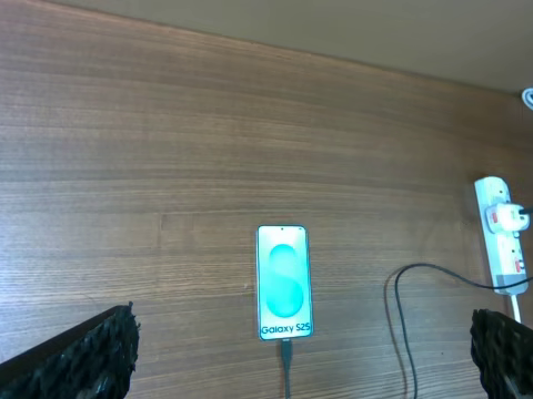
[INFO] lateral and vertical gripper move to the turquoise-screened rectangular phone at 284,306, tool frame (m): left: 0.035 / down: 0.255
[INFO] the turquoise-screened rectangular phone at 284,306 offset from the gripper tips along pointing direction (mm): 285
